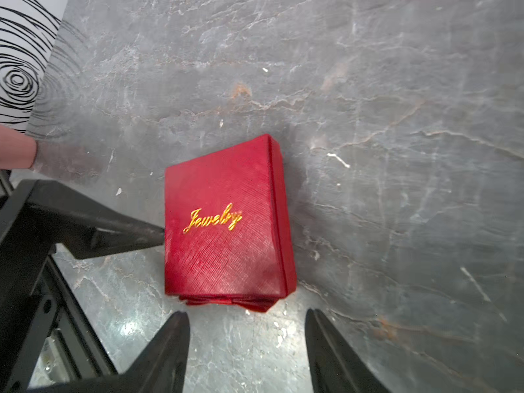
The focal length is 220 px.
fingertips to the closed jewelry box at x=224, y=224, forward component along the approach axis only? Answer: 4.7 cm
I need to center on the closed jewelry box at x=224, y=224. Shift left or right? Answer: Left
